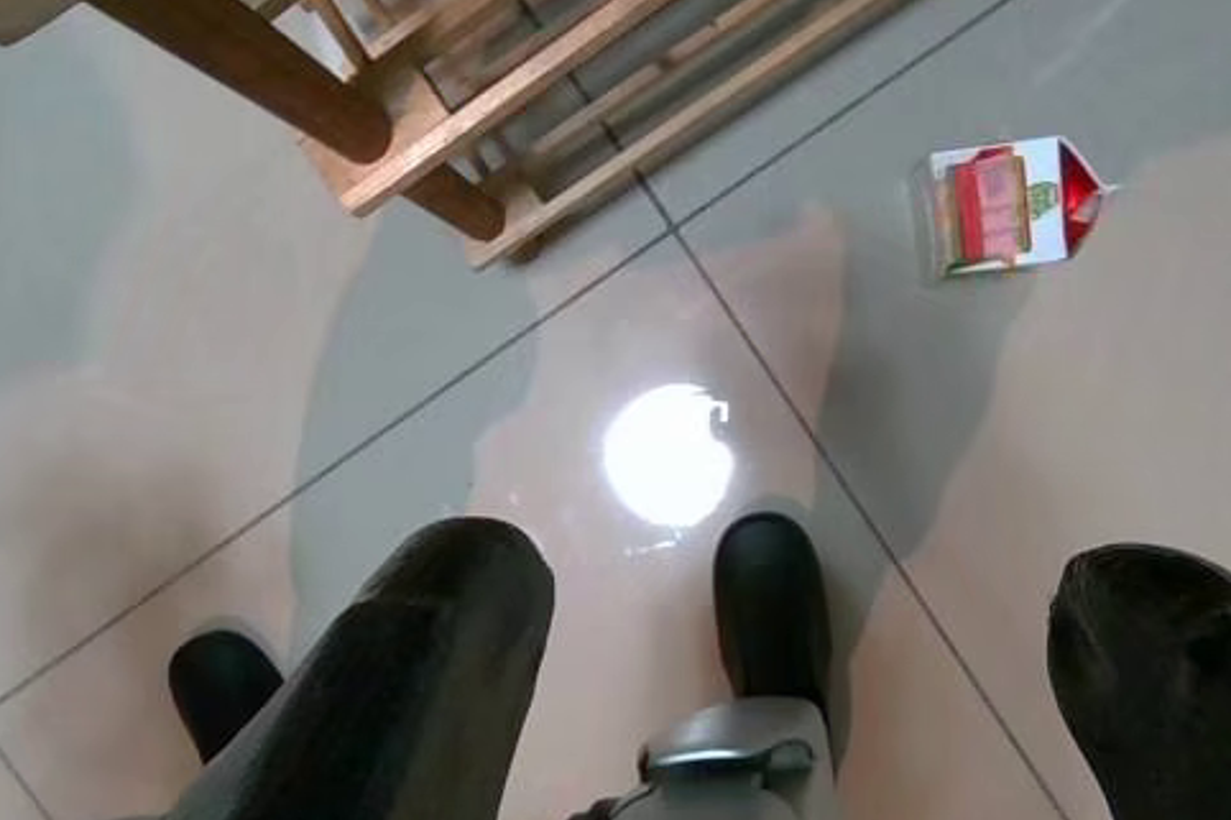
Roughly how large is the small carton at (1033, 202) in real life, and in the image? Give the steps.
Actual span ≈ 10.6 cm
Endpoints: (926, 215), (1109, 193)
Span in pixels = √((1109 - 926)² + (215 - 193)²) = 184 px
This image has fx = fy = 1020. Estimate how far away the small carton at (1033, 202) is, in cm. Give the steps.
Depth = focal length · actual span / span in pixels = 1020 · 10.6 / 184 = 58.8 cm
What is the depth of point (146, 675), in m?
0.708
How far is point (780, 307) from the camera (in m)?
0.644
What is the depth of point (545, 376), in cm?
67.8
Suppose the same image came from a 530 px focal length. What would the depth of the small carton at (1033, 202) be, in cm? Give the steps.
Depth = focal length · actual span / span in pixels = 530 · 10.6 / 184 = 30.5 cm
